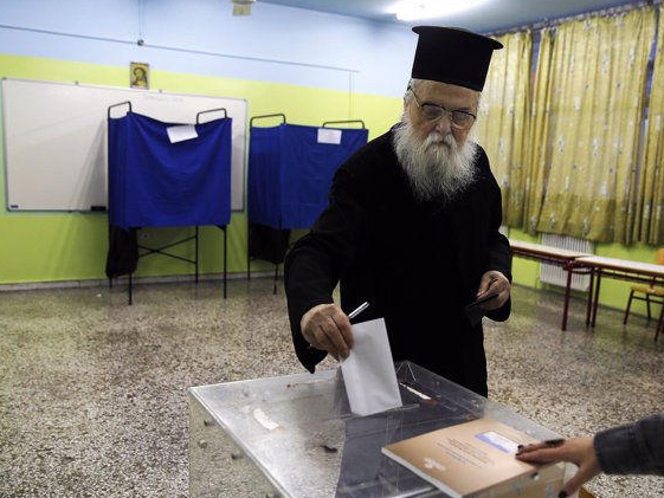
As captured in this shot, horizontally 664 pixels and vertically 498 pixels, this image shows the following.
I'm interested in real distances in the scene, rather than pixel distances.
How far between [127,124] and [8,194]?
1.45 meters

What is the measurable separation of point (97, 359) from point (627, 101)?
5.03 meters

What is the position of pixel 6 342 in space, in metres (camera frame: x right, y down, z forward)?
(-2.17, 0.62, 3.94)

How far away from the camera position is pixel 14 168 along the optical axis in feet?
17.6

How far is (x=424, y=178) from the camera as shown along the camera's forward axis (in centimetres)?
140

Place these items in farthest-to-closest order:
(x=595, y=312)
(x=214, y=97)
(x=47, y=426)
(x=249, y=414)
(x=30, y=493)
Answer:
1. (x=214, y=97)
2. (x=595, y=312)
3. (x=47, y=426)
4. (x=30, y=493)
5. (x=249, y=414)

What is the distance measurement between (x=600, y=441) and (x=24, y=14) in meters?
5.90

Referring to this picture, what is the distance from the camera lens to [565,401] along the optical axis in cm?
328

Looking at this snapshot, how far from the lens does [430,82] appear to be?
4.50 feet

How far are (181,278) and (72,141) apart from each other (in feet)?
5.61

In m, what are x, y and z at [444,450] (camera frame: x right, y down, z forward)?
(0.17, 0.31, 0.89)

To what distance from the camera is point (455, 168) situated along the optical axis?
141 cm

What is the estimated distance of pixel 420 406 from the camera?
3.64 feet

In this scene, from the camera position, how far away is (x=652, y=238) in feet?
17.4

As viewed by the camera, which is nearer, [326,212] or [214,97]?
[326,212]

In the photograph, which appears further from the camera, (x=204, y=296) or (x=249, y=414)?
(x=204, y=296)

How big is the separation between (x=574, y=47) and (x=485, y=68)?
5.21 metres

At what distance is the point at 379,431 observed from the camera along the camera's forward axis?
39.3 inches

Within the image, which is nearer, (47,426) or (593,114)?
(47,426)

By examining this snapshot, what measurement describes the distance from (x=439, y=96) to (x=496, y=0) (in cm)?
498

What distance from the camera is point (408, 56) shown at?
7.35m

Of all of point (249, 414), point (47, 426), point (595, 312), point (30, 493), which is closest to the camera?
point (249, 414)

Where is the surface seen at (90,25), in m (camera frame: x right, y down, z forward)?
(-2.24, -2.07, 5.51)
